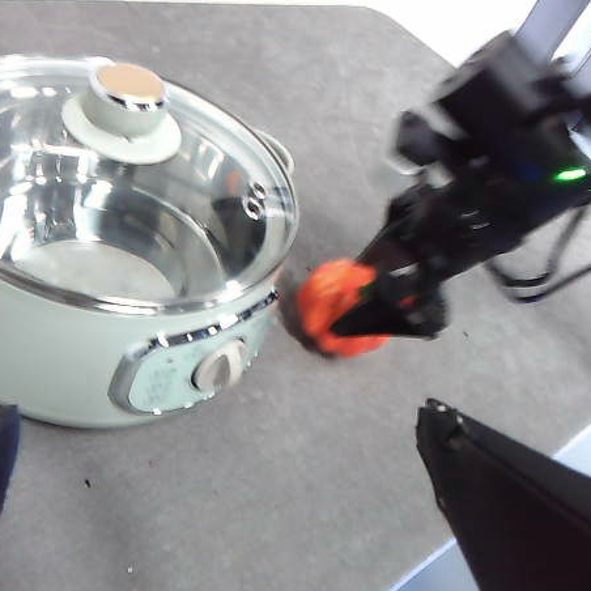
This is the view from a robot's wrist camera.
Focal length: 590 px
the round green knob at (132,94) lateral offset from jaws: Left 5 cm.
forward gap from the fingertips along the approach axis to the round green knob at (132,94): 24 cm.
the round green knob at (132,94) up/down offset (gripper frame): Up 6 cm.
